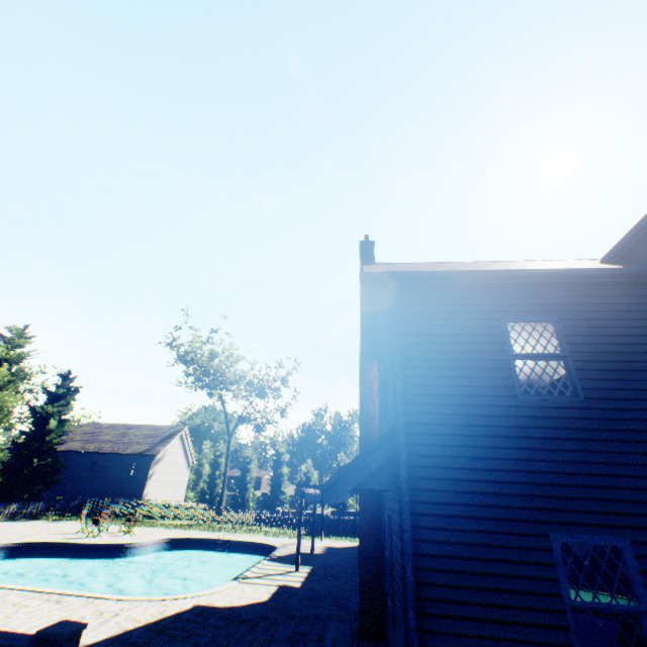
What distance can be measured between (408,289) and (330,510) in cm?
4719

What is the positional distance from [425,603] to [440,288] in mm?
5153

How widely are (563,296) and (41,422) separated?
39.9 m

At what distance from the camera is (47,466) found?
94.7 ft

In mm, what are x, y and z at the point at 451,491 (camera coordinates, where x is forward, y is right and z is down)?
(4969, 1964, 2585)

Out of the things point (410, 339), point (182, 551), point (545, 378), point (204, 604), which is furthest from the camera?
point (182, 551)

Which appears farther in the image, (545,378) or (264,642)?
(545,378)

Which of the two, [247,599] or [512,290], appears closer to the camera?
[512,290]

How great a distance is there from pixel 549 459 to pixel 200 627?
8365mm

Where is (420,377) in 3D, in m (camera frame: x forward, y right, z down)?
(5.84, 1.74, 0.98)

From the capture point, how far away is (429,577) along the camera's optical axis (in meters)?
4.52

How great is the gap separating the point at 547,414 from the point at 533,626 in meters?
2.85

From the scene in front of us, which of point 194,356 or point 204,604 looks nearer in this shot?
point 204,604

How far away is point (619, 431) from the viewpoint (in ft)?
16.8

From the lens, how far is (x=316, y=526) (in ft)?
94.6

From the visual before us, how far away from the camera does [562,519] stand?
15.3ft

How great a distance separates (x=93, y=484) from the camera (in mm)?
39125

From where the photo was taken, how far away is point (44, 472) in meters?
27.4

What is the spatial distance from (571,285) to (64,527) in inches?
1172

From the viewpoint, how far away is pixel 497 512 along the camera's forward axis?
15.7ft

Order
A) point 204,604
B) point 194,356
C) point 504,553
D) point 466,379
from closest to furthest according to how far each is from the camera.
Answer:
1. point 504,553
2. point 466,379
3. point 204,604
4. point 194,356

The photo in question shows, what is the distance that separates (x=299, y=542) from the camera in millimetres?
13562

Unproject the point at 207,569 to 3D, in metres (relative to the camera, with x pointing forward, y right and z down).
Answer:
(19.42, -6.95, 14.78)
